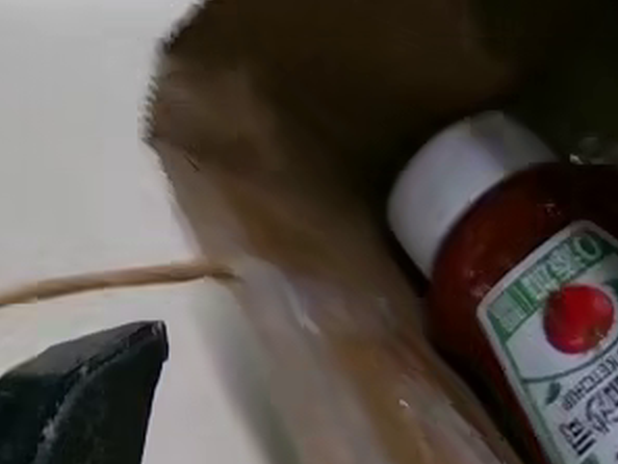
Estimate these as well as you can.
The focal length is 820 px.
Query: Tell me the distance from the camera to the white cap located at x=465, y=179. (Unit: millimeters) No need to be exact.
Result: About 197 mm.
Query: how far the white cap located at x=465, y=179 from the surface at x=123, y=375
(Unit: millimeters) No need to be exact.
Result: About 126 mm.
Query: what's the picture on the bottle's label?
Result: a red tomato
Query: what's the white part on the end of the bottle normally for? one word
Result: sealing
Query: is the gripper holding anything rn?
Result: No, the dark finger at the lower left doesn't appear to be holding or touching anything.
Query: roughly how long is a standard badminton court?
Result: A standard badminton court is about 13.4 metres long.
